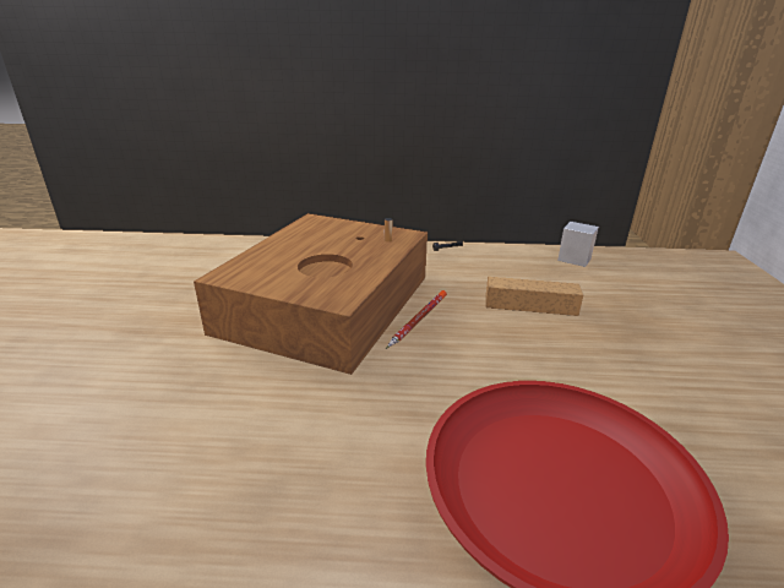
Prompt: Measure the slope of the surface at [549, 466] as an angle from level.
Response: 0°.

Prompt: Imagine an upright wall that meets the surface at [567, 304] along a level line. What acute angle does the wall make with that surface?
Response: 0°.

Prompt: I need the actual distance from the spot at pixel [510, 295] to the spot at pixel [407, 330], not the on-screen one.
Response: 115 mm.

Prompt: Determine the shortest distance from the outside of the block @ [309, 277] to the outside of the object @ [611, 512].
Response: 93 mm.

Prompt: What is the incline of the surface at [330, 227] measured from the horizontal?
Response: 0°.

